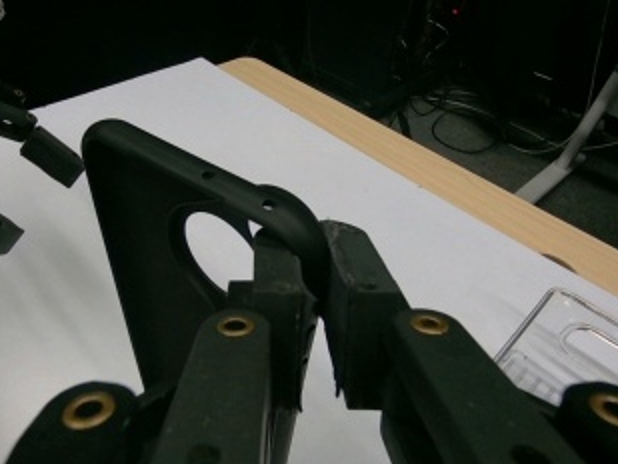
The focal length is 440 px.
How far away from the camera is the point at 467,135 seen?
1.792 metres

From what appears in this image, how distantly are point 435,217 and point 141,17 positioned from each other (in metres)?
1.198

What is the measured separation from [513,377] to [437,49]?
187.4 cm

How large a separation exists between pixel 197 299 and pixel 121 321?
23.7cm

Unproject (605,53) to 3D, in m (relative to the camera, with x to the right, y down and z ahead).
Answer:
(0.967, -0.589, 1.513)

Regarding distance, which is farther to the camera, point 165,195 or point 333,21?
point 333,21

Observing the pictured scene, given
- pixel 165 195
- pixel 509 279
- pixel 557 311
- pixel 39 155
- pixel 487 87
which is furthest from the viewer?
pixel 487 87

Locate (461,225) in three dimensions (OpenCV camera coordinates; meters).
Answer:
(0.148, -0.007, 0.442)

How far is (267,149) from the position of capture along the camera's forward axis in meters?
0.502

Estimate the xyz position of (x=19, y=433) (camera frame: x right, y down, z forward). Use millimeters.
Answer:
(-185, 129, 260)

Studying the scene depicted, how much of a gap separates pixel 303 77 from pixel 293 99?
1201 mm

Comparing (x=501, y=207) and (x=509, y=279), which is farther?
(x=501, y=207)

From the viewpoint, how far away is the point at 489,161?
5.515ft

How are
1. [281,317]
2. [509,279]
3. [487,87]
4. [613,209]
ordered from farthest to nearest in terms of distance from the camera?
1. [487,87]
2. [613,209]
3. [509,279]
4. [281,317]

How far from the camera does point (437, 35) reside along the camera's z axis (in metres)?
1.872

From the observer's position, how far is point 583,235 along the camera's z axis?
479mm

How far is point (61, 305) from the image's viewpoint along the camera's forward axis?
1.078 feet

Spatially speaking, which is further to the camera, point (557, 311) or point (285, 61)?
point (285, 61)

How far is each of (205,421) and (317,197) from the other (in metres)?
0.407

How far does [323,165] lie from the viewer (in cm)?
49.1

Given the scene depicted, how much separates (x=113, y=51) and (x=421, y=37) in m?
1.203

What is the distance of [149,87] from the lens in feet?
1.900

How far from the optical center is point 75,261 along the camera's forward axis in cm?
36.0
